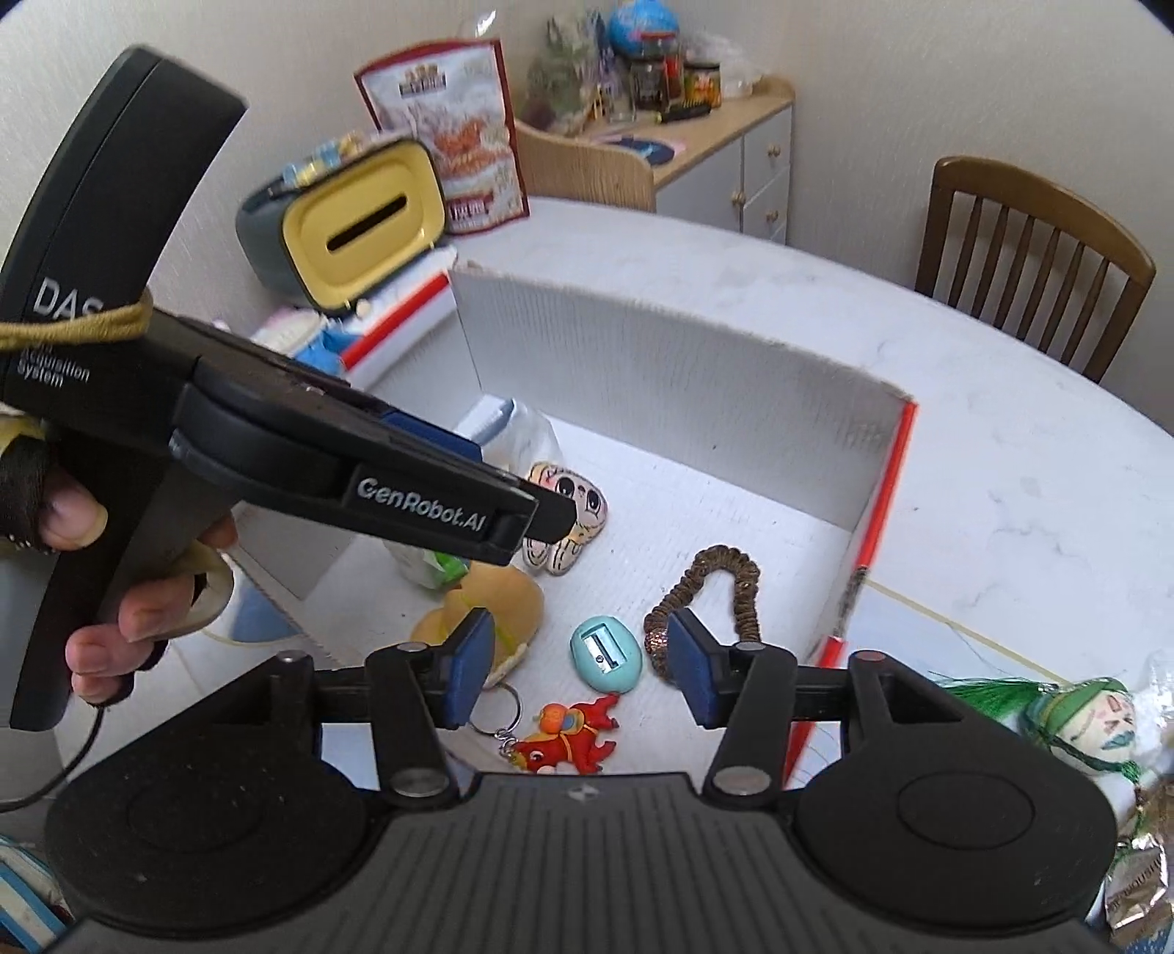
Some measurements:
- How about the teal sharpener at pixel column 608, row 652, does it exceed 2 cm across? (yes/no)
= yes
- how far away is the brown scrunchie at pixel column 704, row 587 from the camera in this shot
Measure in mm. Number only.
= 282
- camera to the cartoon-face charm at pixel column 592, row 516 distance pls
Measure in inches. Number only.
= 11.6
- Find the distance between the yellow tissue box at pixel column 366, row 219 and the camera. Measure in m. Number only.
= 0.454
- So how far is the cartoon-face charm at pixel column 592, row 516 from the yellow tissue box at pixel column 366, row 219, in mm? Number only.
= 382
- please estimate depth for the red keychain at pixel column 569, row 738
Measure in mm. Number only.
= 231
